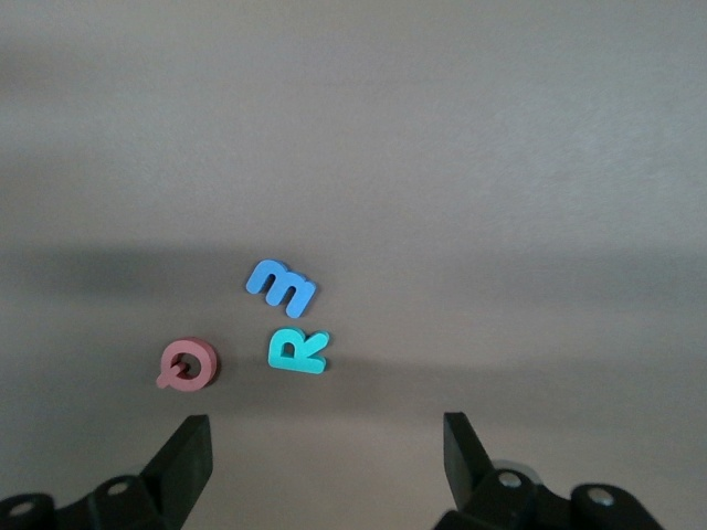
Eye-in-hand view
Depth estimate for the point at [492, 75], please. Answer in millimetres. around 234 millimetres
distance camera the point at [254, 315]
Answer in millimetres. around 258 millimetres
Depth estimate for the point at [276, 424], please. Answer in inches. around 10.5 inches
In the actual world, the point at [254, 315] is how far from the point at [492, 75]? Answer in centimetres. around 19.3 centimetres
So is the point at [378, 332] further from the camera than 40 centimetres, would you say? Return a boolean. false
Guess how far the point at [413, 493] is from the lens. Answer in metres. around 0.270 metres
